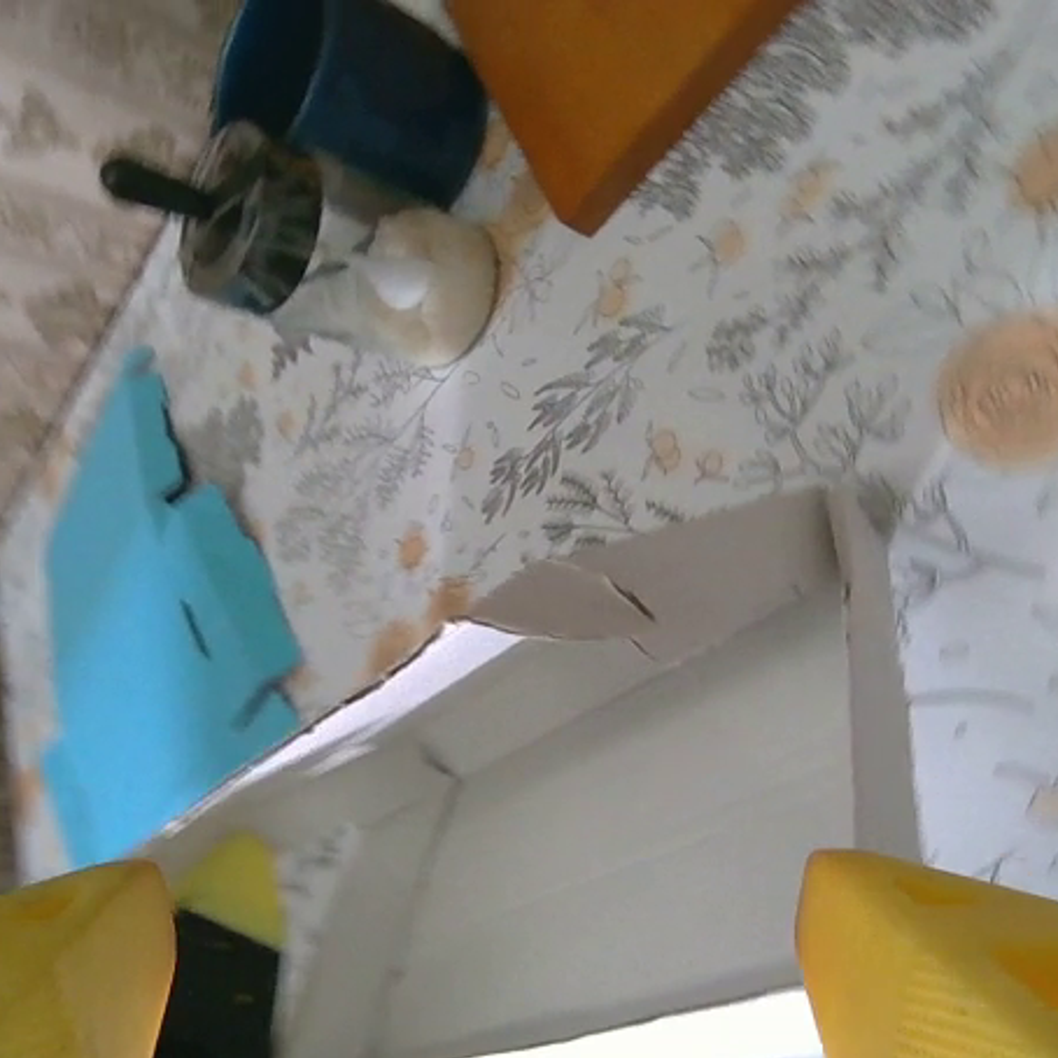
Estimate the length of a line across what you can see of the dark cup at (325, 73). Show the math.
Real size ~ 11.6 cm
Edge pixels: (226, 39), (483, 128)
Size in pixels = sqrt((483 - 226)**2 + (128 - 39)**2) = 272 px
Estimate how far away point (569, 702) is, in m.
0.281
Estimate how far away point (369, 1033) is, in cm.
26.0
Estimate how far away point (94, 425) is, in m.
0.695
